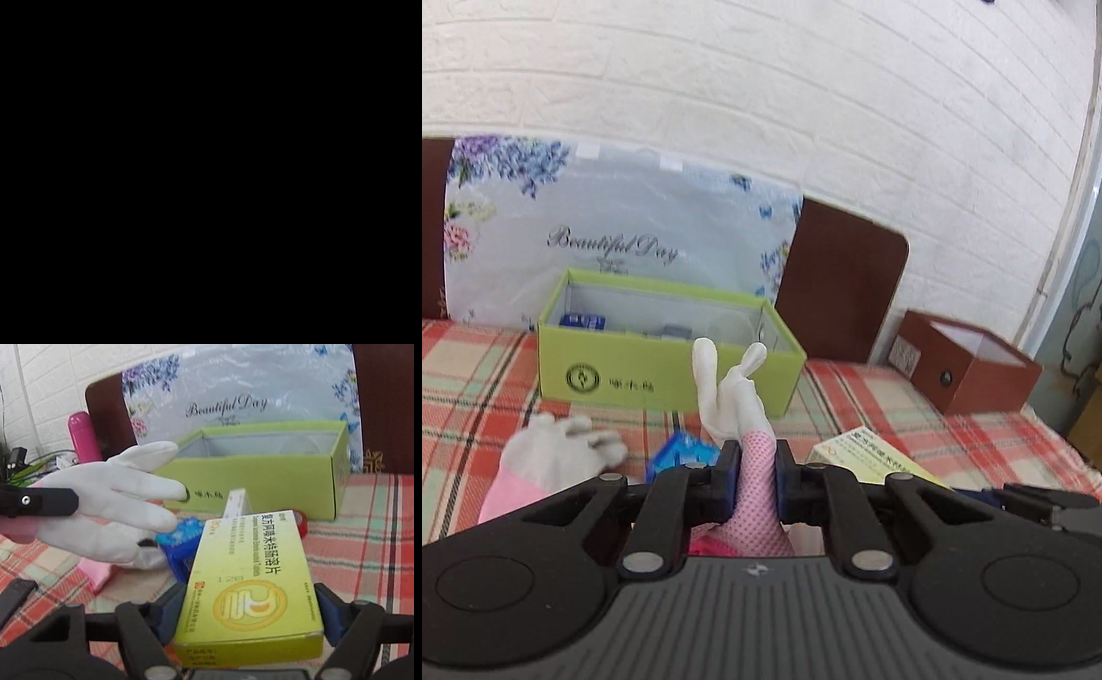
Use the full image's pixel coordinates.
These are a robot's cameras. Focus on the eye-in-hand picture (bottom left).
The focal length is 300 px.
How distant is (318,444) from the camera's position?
0.456m

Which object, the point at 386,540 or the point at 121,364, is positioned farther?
the point at 121,364

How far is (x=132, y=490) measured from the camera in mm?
230

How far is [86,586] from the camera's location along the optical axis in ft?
1.199

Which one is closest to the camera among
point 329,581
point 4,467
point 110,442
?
point 329,581

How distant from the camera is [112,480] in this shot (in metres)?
0.221

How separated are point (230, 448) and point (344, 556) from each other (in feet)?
1.061

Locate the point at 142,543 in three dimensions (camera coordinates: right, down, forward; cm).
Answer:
(-8.0, 3.9, 36.6)

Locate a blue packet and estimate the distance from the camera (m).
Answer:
(183, 544), 0.298 m

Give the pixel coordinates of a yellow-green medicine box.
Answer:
(251, 577)

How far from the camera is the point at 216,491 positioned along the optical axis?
420 mm

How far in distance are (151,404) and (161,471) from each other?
23.2 cm

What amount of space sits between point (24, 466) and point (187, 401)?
2.192ft

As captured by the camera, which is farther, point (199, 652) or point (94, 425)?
point (94, 425)

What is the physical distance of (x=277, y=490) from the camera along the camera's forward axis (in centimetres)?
36.7

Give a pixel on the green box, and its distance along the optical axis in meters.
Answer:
[267,480], 0.366 meters

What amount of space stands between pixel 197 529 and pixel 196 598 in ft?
0.631

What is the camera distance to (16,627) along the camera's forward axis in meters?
0.310

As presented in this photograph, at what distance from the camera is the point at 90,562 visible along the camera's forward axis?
37.6 centimetres

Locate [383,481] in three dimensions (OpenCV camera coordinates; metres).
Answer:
(0.268, -0.048, 0.398)
